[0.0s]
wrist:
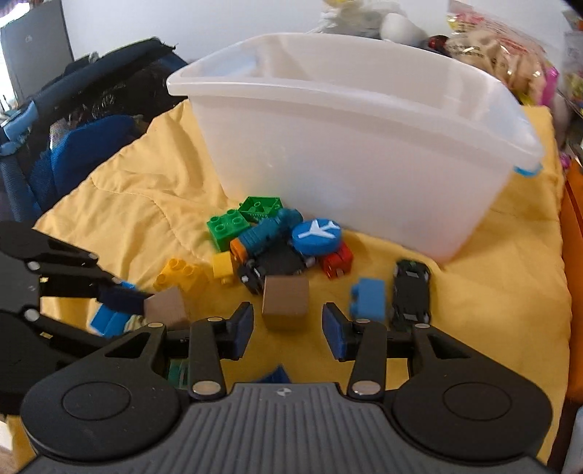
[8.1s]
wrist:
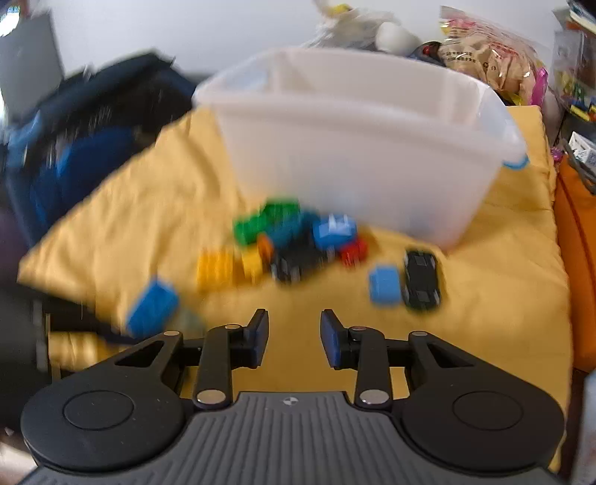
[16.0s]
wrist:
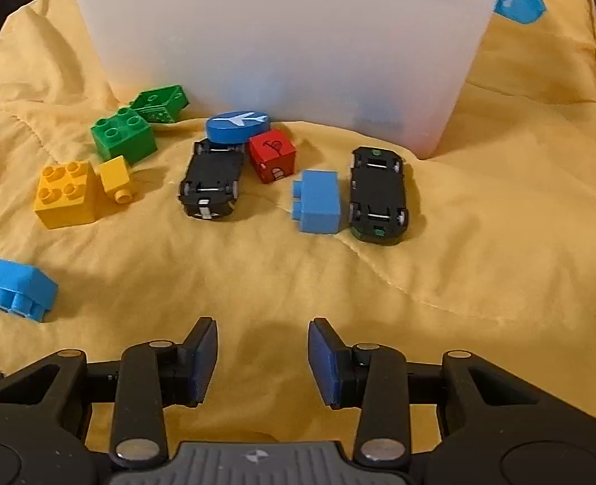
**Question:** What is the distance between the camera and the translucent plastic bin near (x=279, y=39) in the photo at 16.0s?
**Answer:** The depth of the translucent plastic bin near (x=279, y=39) in the photo at 16.0s is 202 mm.

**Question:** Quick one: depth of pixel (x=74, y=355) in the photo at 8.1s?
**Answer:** The distance from the camera to pixel (x=74, y=355) in the photo at 8.1s is 178 mm.

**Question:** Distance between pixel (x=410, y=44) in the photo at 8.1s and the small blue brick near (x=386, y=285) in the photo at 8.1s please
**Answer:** The segment joining pixel (x=410, y=44) in the photo at 8.1s and the small blue brick near (x=386, y=285) in the photo at 8.1s has a length of 554 mm.

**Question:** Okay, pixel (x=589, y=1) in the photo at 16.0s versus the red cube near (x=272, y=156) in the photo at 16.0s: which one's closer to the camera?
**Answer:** Between the red cube near (x=272, y=156) in the photo at 16.0s and pixel (x=589, y=1) in the photo at 16.0s, the nearer to the camera turns out to be the red cube near (x=272, y=156) in the photo at 16.0s.

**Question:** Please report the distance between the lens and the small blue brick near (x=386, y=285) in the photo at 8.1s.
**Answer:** The camera sees the small blue brick near (x=386, y=285) in the photo at 8.1s at a depth of 206 mm.

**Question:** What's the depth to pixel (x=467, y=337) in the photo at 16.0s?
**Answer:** From the lens, pixel (x=467, y=337) in the photo at 16.0s is about 179 mm away.

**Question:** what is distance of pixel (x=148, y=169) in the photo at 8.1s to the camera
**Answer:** In camera coordinates, pixel (x=148, y=169) in the photo at 8.1s has a depth of 351 mm.

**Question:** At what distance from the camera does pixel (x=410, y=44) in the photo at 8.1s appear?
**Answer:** Measured from the camera, pixel (x=410, y=44) in the photo at 8.1s is 436 mm away.

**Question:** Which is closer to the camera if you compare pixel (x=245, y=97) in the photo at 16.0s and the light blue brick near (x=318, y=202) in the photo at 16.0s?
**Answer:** Pixel (x=245, y=97) in the photo at 16.0s and the light blue brick near (x=318, y=202) in the photo at 16.0s differ in depth, and the closer of them is the light blue brick near (x=318, y=202) in the photo at 16.0s.

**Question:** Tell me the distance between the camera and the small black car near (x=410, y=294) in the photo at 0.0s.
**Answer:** The z-distance from the camera to the small black car near (x=410, y=294) in the photo at 0.0s is 180 mm.

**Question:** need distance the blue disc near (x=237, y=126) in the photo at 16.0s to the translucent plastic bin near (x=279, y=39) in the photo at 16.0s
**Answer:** The estimated distance from the translucent plastic bin near (x=279, y=39) in the photo at 16.0s to the blue disc near (x=237, y=126) in the photo at 16.0s is 55 mm.

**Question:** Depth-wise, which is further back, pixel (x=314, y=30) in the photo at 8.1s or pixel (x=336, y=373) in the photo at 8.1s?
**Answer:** Of pixel (x=314, y=30) in the photo at 8.1s and pixel (x=336, y=373) in the photo at 8.1s, the one with the larger depth is pixel (x=314, y=30) in the photo at 8.1s.

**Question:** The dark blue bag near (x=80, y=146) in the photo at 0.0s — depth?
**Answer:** The range from the camera to the dark blue bag near (x=80, y=146) in the photo at 0.0s is 493 mm.

